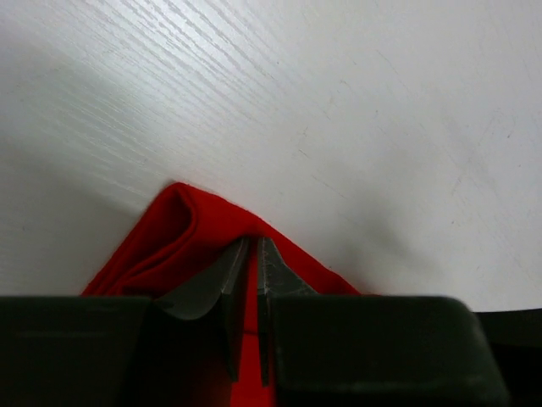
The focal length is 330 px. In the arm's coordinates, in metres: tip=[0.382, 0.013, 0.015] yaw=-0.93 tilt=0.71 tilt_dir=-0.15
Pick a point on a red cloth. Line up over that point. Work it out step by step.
Red cloth: pixel (189, 224)
Where the gripper would land: (246, 238)
Offset right in the image ≈ -0.026 m
Offset up in the image ≈ 0.013 m
Image right, in the arm's axes = (cos(yaw), sin(yaw)) = (cos(-0.93), sin(-0.93)) = (0.598, -0.802)
Image up, in the arm's axes = (-sin(yaw), cos(yaw)) = (0.802, 0.598)
Move = offset right · image right + offset up · image up = -0.026 · (0.598, -0.802) + 0.013 · (0.802, 0.598) = (-0.005, 0.029) m
Target = tip + move = (0.382, 0.013) + (-0.005, 0.029) = (0.377, 0.042) m
Length of the move = √((-0.005)² + 0.029²) = 0.029 m
Lined up before moving (within 0.02 m)? 0.029 ≥ 0.02, so no
